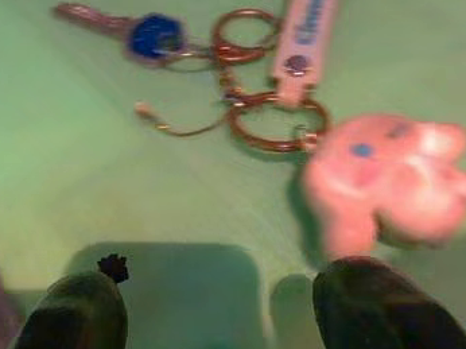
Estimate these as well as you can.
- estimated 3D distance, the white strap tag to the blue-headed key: 5.5cm
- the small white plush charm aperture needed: 3.6cm
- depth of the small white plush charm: 12.8cm
